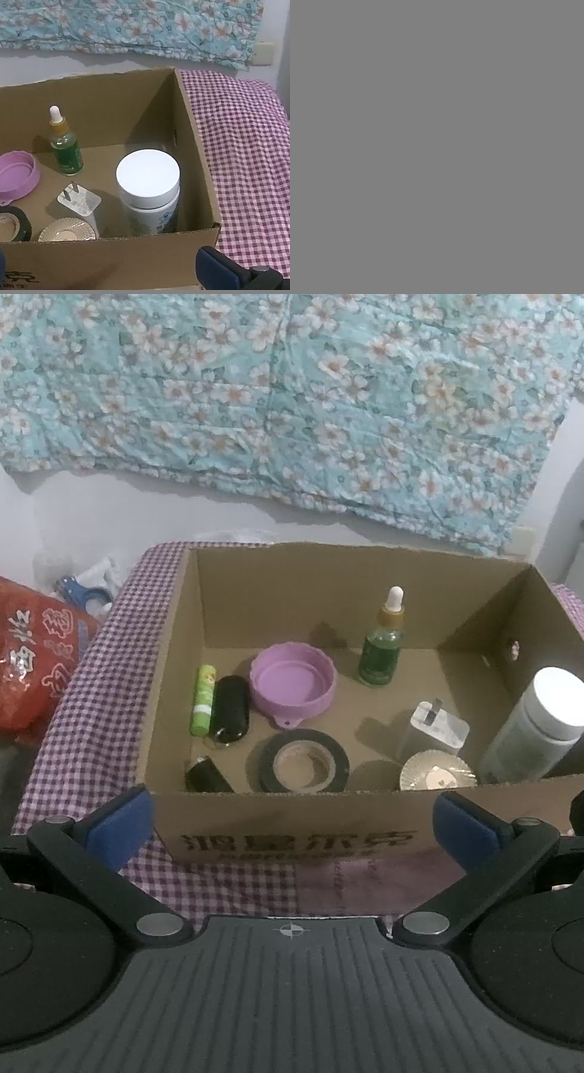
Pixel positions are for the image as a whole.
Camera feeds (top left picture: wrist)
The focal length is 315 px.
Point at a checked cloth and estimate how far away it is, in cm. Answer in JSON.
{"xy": [251, 161], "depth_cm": 37.2}
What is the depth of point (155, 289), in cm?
28.8
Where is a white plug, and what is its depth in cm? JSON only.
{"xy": [78, 199], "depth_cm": 31.5}
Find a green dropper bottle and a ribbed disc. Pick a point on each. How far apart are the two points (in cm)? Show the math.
Green dropper bottle: pixel (65, 152), depth ≈ 37.1 cm
Ribbed disc: pixel (66, 231), depth ≈ 29.4 cm
Difference in the image plane ≈ 8.0 cm
Depth difference = 37.1 − 29.4 = 7.7 cm
Total distance = √(difference in the image plane² + depth difference²) = √(8.0² + 7.7²) = 11.1 cm
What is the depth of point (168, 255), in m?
0.228
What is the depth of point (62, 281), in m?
0.273
